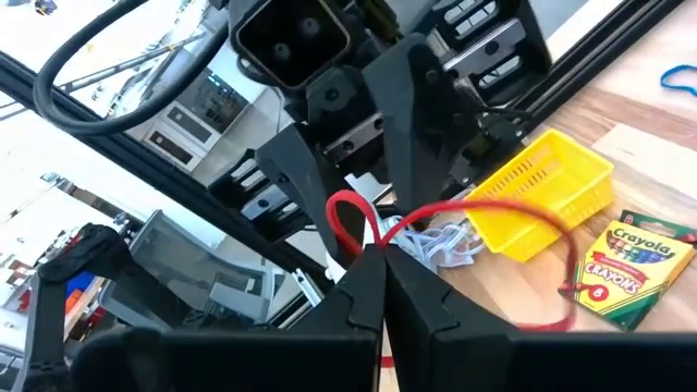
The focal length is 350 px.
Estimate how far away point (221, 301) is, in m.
1.468
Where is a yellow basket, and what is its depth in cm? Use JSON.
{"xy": [555, 178], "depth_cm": 46.8}
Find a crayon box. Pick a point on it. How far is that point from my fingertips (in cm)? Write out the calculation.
Where the fingertips would meet: at (382, 257), depth: about 10.9 cm
Crayon box: at (635, 260), depth: about 34.1 cm
Ahead = object depth - fingertip depth = 34.1 - 10.9 = 23.2 cm
Right of the fingertips: about 26.9 cm
Down from the fingertips: about 4.3 cm
Total distance = sqrt(ahead^2 + right^2 + down^2) = sqrt(23.2^2 + 26.9^2 + 4.3^2) = 35.8 cm
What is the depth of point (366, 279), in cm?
7.9
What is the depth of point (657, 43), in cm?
48.5
